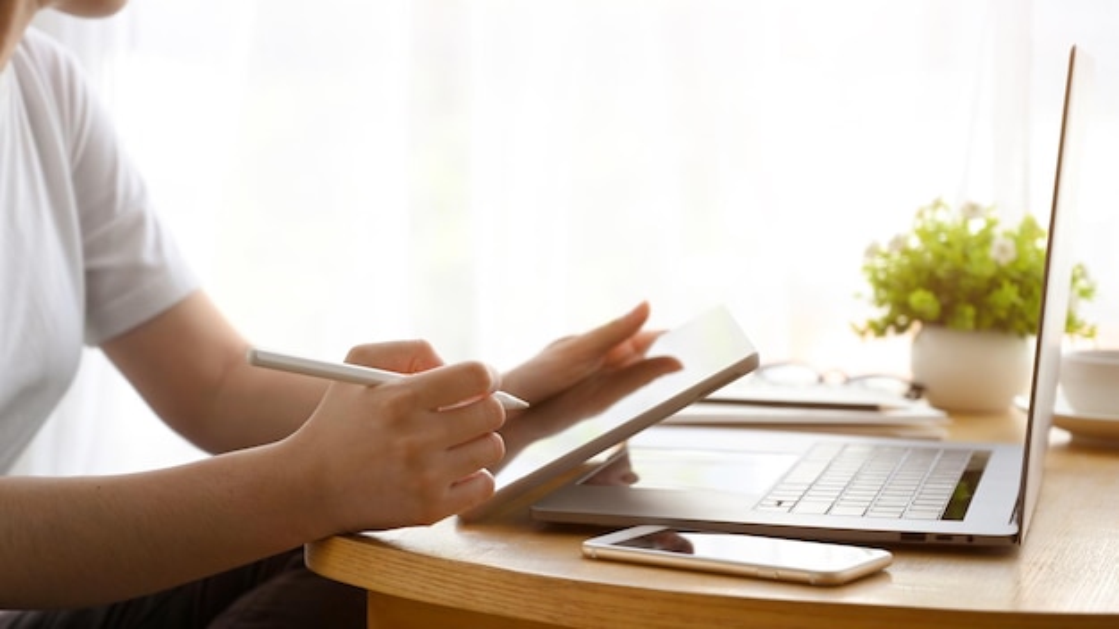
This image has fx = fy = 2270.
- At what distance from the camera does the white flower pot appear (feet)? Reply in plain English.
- Depth: 5.3 ft.
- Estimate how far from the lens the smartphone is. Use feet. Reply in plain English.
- I'd say 3.4 ft.
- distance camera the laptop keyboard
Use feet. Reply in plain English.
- It's about 4.0 ft away.
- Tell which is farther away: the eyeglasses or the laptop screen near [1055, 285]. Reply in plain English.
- That's the eyeglasses.
